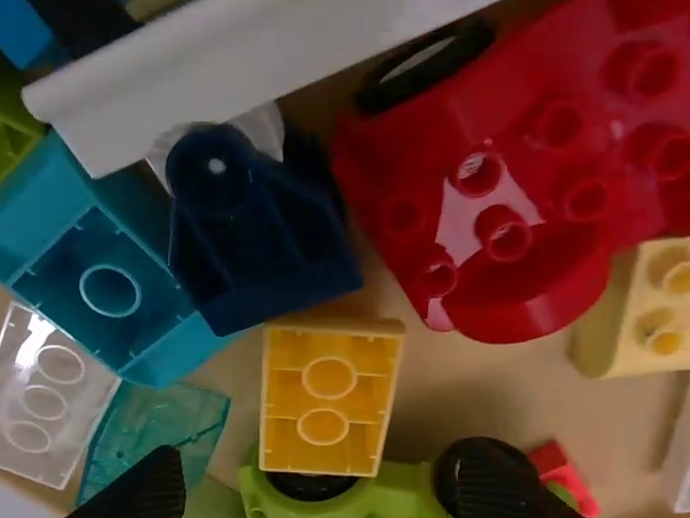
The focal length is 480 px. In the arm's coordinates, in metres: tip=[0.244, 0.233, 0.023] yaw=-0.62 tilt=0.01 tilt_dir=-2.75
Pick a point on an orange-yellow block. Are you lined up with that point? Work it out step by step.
Orange-yellow block: at (328, 398)
Where the gripper would land: (323, 384)
Error right in the image ~ 0.002 m
Error up in the image ~ -0.004 m
Image right, in the arm's axes = (cos(yaw), sin(yaw)) = (cos(-0.62), sin(-0.62)) = (0.814, -0.581)
Image up, in the arm's axes = (-sin(yaw), cos(yaw)) = (0.581, 0.814)
Move = error right * image right + error up * image up = 0.002 * (0.814, -0.581) + (-0.004) * (0.581, 0.814) = (-0.001, -0.004) m
Target = tip + move = (0.244, 0.233) + (-0.001, -0.004) = (0.243, 0.229) m
Distance to move = sqrt((-0.001)**2 + (-0.004)**2) = 0.004 m
Lined up (within 0.02 m)? 0.004 < 0.02, so yes
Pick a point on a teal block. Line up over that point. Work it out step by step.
Teal block: at (101, 283)
Where the gripper would land: (323, 384)
Error right in the image ~ -0.046 m
Error up in the image ~ 0.031 m
Image right, in the arm's axes = (cos(yaw), sin(yaw)) = (cos(-0.62), sin(-0.62)) = (0.814, -0.581)
Image up, in the arm's axes = (-sin(yaw), cos(yaw)) = (0.581, 0.814)
Move = error right * image right + error up * image up = -0.046 * (0.814, -0.581) + 0.031 * (0.581, 0.814) = (-0.019, 0.052) m
Target = tip + move = (0.244, 0.233) + (-0.019, 0.052) = (0.225, 0.285) m
Distance to move = sqrt((-0.019)**2 + 0.052**2) = 0.055 m
Lined up before the move (within 0.02 m)? 0.055 >= 0.02, so no
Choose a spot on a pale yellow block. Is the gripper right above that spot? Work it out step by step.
Pale yellow block: at (656, 308)
Where the gripper would land: (323, 384)
Error right in the image ~ 0.077 m
Error up in the image ~ 0.022 m
Image right, in the arm's axes = (cos(yaw), sin(yaw)) = (cos(-0.62), sin(-0.62)) = (0.814, -0.581)
Image up, in the arm's axes = (-sin(yaw), cos(yaw)) = (0.581, 0.814)
Move = error right * image right + error up * image up = 0.077 * (0.814, -0.581) + 0.022 * (0.581, 0.814) = (0.075, -0.027) m
Target = tip + move = (0.244, 0.233) + (0.075, -0.027) = (0.319, 0.206) m
Distance to move = sqrt(0.075**2 + (-0.027)**2) = 0.080 m
Lined up (within 0.02 m)? 0.080 >= 0.02, so no
